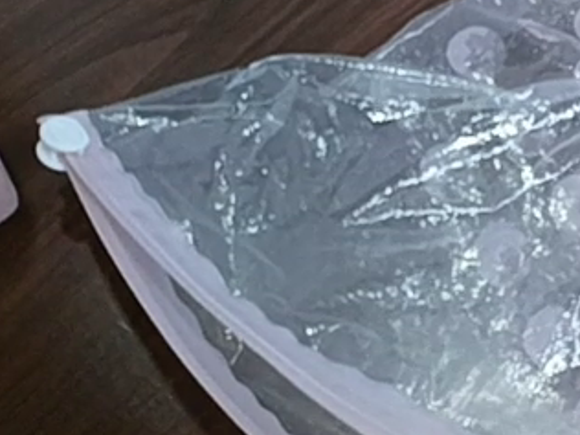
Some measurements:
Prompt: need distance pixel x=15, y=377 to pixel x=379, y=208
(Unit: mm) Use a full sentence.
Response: As the crow flies, pixel x=15, y=377 to pixel x=379, y=208 is 150 millimetres.

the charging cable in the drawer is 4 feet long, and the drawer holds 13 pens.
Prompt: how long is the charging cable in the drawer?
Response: the charging cable is 4 feet long.

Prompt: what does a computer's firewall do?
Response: filters network traffic

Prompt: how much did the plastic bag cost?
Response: i can't tell the price of the bag from a photo.

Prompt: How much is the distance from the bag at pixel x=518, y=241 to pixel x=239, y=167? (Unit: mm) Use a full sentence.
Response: From the bag at pixel x=518, y=241 to pixel x=239, y=167 it is 114 millimetres.

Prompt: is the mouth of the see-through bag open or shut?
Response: open

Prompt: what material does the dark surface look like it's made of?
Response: wood

